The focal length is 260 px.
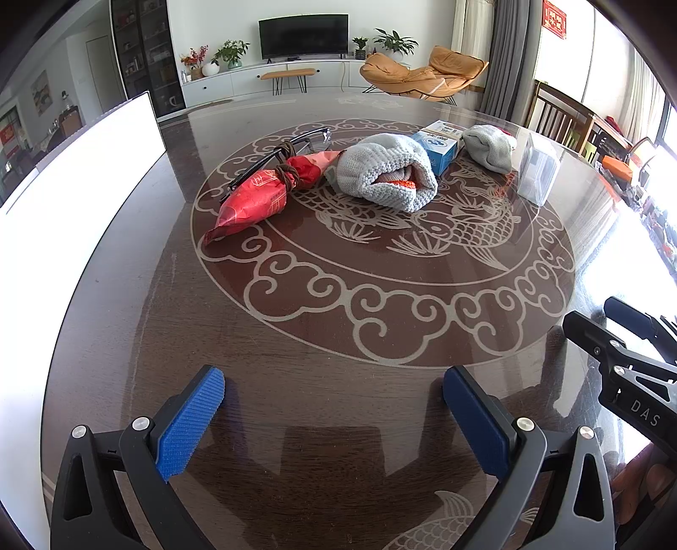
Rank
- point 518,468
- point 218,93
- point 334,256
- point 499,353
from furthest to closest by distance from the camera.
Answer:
1. point 218,93
2. point 334,256
3. point 499,353
4. point 518,468

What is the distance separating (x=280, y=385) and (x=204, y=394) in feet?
0.118

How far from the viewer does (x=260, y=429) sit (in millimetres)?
101

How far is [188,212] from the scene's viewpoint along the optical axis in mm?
187

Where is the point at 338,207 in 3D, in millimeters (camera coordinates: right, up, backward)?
(5, 62, -182)

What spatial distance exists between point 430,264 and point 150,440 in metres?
0.164

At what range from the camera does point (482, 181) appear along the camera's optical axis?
21.6cm

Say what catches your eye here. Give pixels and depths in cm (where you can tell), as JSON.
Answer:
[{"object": "red packet", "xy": [258, 196], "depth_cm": 14.7}, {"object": "grey knit glove", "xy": [386, 171], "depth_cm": 15.0}, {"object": "white container", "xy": [81, 177]}, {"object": "clear plastic box", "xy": [537, 167]}, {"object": "dark round table", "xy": [296, 402], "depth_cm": 10.9}, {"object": "blue-white box", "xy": [437, 144], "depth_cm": 19.9}]

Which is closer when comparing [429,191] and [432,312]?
[432,312]

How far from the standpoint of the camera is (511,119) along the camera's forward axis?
5.135ft

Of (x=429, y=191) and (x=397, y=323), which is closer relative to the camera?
(x=397, y=323)

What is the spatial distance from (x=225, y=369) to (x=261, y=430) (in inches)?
1.39

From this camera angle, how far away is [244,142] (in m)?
0.262

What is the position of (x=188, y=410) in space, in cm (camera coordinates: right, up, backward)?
(-5.1, -4.2, -7.6)

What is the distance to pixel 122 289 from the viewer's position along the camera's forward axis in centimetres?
14.4

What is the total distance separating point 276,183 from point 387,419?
155 mm

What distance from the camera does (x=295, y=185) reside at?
6.76 inches

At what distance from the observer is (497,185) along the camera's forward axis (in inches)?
8.43
